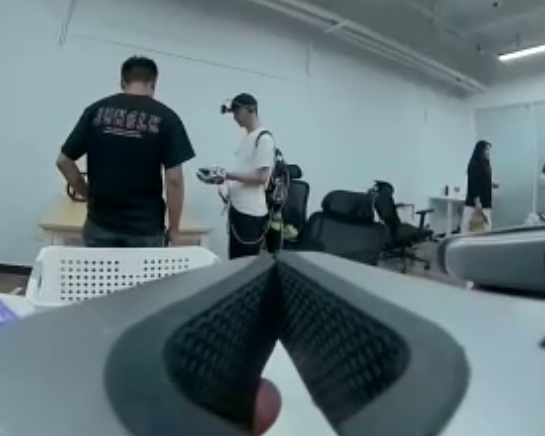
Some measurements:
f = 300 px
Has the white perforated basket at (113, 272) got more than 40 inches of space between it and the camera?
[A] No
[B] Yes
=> A
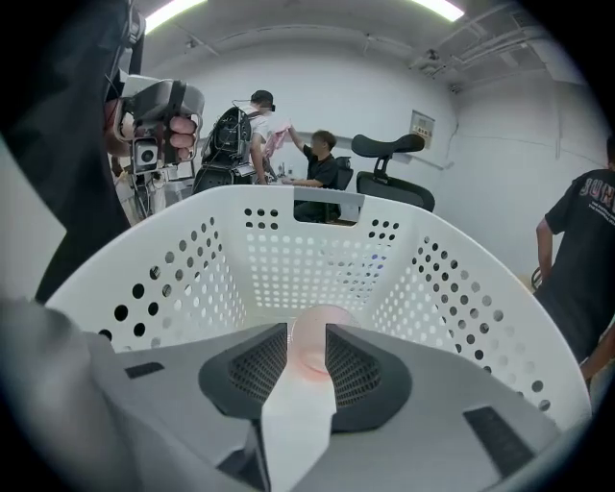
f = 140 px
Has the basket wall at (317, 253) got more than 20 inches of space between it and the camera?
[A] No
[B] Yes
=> A
